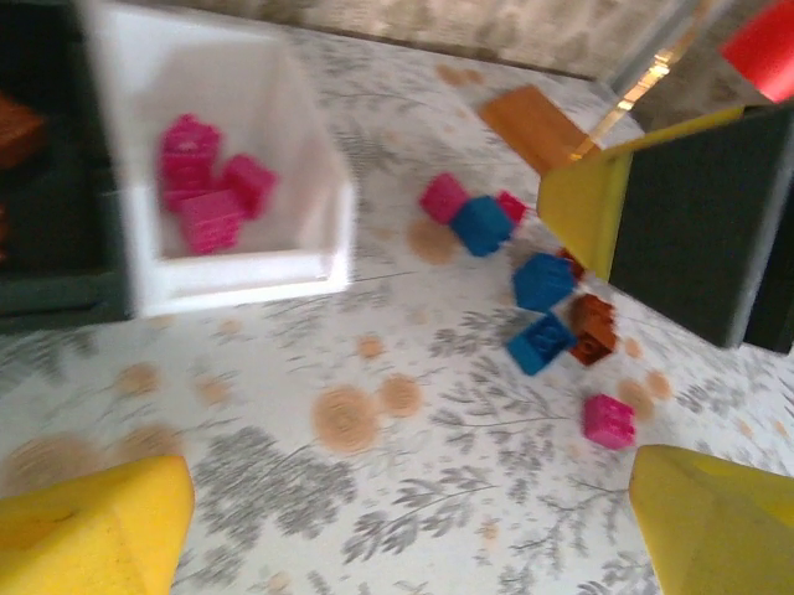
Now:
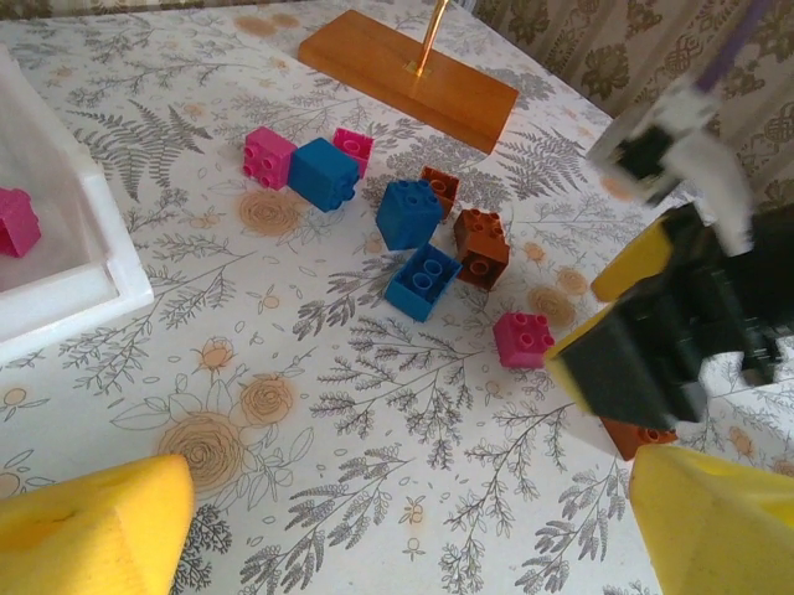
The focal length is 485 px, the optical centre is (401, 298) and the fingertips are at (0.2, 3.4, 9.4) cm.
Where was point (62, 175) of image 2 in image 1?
[321, 176]
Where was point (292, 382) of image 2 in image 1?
[421, 389]
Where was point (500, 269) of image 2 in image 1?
[603, 354]
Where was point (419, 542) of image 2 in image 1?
[488, 554]
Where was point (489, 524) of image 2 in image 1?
[543, 563]
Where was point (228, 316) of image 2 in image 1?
[385, 319]
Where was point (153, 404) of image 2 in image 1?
[319, 369]
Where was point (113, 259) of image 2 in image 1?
[336, 254]
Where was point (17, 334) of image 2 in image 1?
[254, 286]
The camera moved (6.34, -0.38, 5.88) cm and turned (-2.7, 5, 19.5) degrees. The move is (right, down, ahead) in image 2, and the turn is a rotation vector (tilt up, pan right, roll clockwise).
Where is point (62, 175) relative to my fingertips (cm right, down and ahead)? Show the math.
Same point in image 1: (321, 176)
Lens distortion: small
With the camera's turn undone = (321, 176) rotated by (2.7, -5, -19.5) degrees = (235, 191)
Shift in x = 235 - 62 = 173 px
Pixels from centre = 235 - 401 = -166 px
Depth = (focal length * move right - pixels from centre * move ahead) / shift = (485 * 6.34 - (-166) * 5.88) / 173 = (3074.9 - (-976.08)) / 173 = 4050.98 / 173 = 23.4 cm
Right of the camera ~ -16.6 cm
Down from the camera ~ -6.0 cm
Offset = (right, down, depth) - fingertips = (-16.6, -6.0, 23.4) - (0.2, 3.4, 9.4) = (-16.8, -9.4, 14.0) cm
Is that point where the fingertips would close? no
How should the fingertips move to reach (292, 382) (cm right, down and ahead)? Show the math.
Same point in image 1: (421, 389)
Lens distortion: small
With the camera's turn undone = (421, 389) rotated by (2.7, -5, -19.5) degrees = (405, 361)
Shift in x = 405 - 292 = 113 px
Pixels from centre = 405 - 401 = 4 px
Depth = (focal length * move right - pixels from centre * move ahead) / shift = (485 * 6.34 - 4 * 5.88) / 113 = (3074.9 - 23.52) / 113 = 3051.38 / 113 = 27.0 cm
Right of the camera = (x - centre x) * depth / focal length = (292 - 401) * 27.0 / 485 = -6.1 cm
Down from the camera = (y - centre y) * depth / focal length = (382 - 298) * 27.0 / 485 = 4.7 cm
Offset = (right, down, depth) - fingertips = (-6.1, 4.7, 27.0) - (0.2, 3.4, 9.4) = (-6.3, 1.3, 17.6) cm
Is that point where the fingertips would close? no
